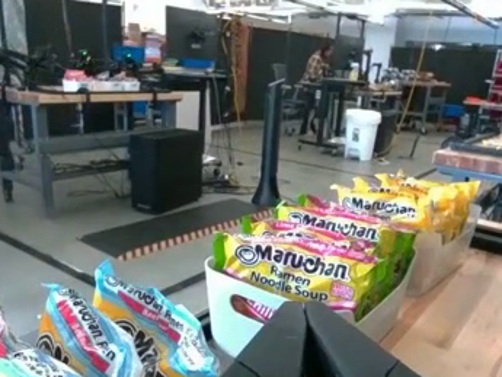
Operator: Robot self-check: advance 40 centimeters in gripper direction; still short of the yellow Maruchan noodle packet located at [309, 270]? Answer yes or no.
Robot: no
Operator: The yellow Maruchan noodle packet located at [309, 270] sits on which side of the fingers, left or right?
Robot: right
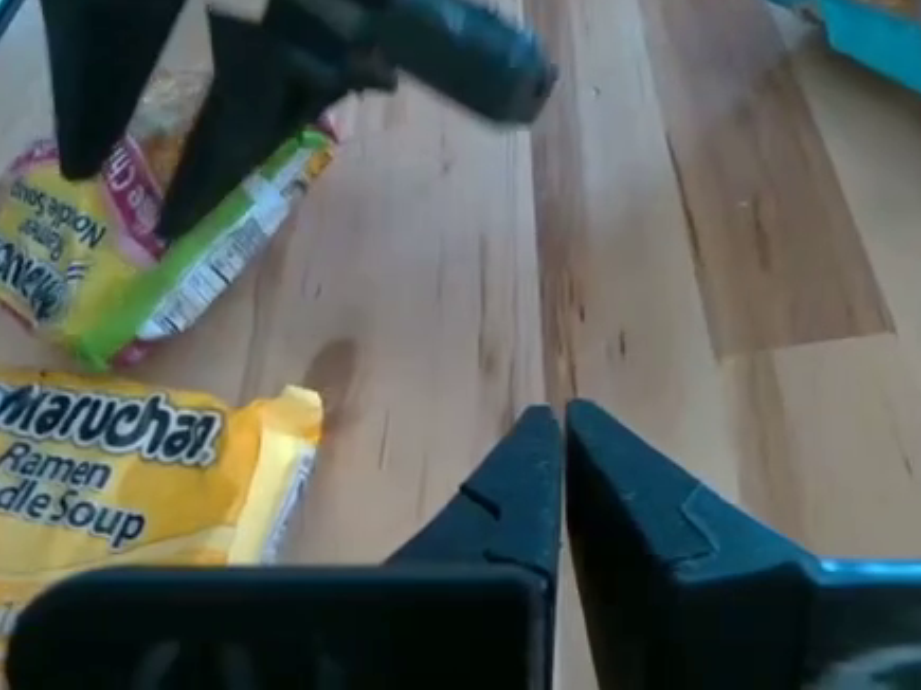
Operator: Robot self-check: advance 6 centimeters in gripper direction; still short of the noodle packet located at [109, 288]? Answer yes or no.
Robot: yes
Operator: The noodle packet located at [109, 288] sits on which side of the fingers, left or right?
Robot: left
